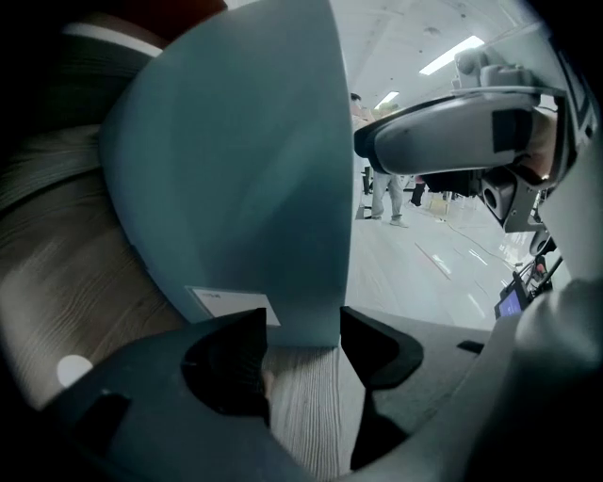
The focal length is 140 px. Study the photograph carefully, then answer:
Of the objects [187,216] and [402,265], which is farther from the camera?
[402,265]

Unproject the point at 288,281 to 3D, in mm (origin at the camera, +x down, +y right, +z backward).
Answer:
(29, -10, -96)

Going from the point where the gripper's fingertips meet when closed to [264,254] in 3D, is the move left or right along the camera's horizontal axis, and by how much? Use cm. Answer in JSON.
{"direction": "left", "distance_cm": 3.2}

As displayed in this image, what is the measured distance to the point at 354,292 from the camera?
24.8 centimetres

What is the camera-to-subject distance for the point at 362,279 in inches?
10.82

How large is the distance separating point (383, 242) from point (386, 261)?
0.313 feet

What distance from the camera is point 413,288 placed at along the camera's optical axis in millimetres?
229

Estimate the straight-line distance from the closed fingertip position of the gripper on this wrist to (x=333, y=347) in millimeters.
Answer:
116

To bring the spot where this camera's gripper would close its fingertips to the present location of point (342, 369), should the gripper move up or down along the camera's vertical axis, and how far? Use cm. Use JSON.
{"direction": "down", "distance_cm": 11.0}

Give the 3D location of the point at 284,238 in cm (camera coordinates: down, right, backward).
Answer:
(-0.1, -1.1, -8.0)

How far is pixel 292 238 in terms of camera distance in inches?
3.14

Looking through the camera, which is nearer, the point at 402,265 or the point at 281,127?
the point at 281,127

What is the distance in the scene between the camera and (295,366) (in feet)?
0.489

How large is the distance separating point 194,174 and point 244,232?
0.142 ft

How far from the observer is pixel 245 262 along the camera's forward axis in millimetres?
90

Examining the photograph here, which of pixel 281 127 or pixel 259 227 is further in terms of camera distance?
pixel 259 227

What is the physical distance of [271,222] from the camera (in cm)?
7.5

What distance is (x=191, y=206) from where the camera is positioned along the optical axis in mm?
71

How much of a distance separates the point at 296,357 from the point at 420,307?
218mm

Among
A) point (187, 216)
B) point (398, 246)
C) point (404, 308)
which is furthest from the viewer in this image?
point (398, 246)

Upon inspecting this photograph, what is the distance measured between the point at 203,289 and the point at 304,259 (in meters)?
0.094

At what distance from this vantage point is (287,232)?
7.8cm

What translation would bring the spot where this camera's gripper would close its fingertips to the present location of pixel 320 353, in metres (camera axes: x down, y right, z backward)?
(0.101, 0.016, -0.052)

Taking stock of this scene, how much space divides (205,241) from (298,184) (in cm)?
6.9

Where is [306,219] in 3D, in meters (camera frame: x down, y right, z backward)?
(-0.010, 0.002, -0.074)

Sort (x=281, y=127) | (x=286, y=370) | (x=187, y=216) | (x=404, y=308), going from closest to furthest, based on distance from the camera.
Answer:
1. (x=281, y=127)
2. (x=187, y=216)
3. (x=286, y=370)
4. (x=404, y=308)

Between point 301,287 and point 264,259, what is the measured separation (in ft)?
0.108
